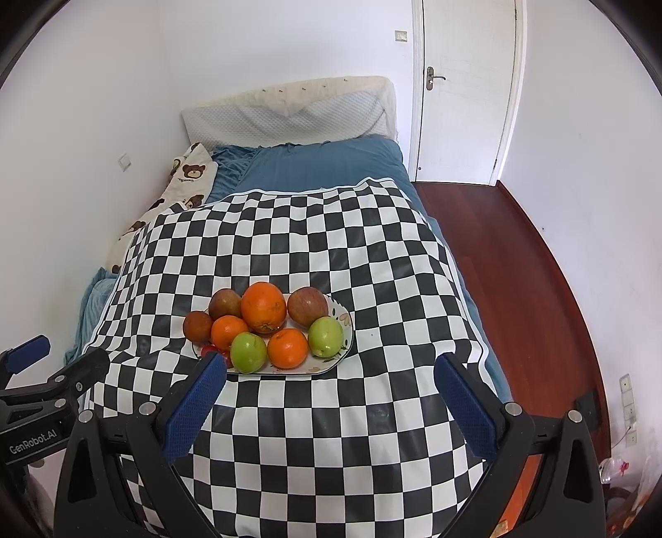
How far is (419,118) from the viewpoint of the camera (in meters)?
1.529

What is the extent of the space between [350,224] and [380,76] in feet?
4.937

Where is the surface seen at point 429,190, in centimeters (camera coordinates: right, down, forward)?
(82.1, -73.8, 187.8)

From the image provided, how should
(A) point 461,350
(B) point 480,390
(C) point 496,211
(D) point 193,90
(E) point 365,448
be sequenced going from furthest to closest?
(C) point 496,211, (D) point 193,90, (A) point 461,350, (E) point 365,448, (B) point 480,390

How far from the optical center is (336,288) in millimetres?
464

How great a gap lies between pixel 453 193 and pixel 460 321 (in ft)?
6.043

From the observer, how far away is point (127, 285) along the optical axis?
0.487 metres

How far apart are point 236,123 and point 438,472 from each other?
2.026m

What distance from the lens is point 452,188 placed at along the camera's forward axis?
1.884m

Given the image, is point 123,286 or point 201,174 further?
point 201,174

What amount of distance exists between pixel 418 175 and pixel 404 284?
186.4 centimetres

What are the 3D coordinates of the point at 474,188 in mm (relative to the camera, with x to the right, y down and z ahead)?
(1292, -823, 1897)

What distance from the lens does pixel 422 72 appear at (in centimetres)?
122.2

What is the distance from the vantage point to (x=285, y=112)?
56.90 inches

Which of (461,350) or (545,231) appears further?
(545,231)

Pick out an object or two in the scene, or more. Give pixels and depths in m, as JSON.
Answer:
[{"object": "white door", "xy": [463, 91], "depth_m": 1.283}]

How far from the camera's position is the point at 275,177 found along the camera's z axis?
4.345 feet

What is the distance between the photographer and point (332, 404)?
328 mm
